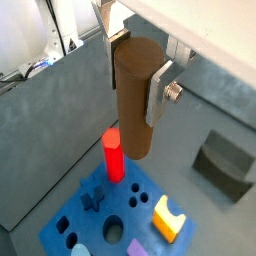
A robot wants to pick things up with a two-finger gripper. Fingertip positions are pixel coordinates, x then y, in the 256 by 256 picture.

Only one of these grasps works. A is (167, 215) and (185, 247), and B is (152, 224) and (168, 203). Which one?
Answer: B

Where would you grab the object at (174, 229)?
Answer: [[155, 237], [172, 205]]

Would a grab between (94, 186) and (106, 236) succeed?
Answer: No

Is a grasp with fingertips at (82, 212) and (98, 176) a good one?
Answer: No

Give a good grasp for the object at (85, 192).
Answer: [[83, 177], [102, 213]]

